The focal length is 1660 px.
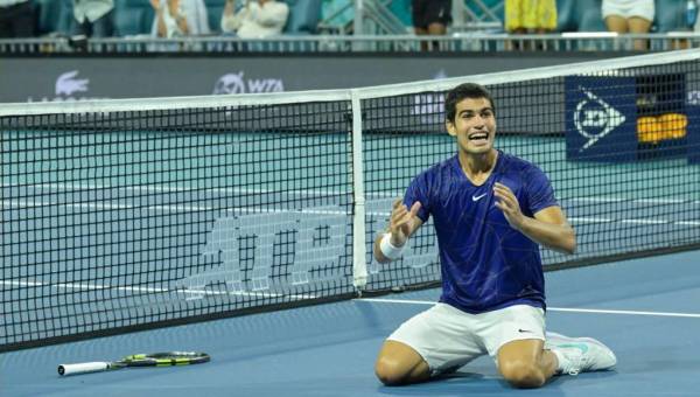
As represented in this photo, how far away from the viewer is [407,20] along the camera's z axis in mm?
23625

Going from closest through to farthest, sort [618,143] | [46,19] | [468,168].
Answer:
[468,168] < [618,143] < [46,19]

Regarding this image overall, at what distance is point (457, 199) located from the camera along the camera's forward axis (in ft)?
27.8

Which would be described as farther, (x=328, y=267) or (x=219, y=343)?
(x=328, y=267)

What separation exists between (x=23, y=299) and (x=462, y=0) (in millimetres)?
12041

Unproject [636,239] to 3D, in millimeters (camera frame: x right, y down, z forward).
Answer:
(2325, 336, 13445)

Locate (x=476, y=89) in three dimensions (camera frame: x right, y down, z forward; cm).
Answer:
(64, -55, 836)

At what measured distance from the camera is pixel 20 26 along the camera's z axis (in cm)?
2478

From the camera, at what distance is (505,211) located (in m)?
7.73

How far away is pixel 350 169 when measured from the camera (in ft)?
37.0

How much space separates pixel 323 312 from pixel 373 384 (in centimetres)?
225

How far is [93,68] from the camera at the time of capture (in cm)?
2300

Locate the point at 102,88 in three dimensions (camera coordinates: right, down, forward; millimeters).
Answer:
(-3442, -1531, 23000)

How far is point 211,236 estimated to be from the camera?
13258 mm

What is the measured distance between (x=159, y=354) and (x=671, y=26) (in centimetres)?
1247

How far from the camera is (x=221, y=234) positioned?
12898mm

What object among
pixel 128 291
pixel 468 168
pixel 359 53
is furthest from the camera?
pixel 359 53

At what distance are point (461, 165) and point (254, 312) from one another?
2.65 meters

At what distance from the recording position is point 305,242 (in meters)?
12.4

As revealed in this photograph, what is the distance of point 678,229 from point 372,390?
608cm

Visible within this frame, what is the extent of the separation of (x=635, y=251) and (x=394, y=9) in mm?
11528

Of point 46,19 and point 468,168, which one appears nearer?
point 468,168

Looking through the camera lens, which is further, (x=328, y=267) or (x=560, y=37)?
(x=560, y=37)
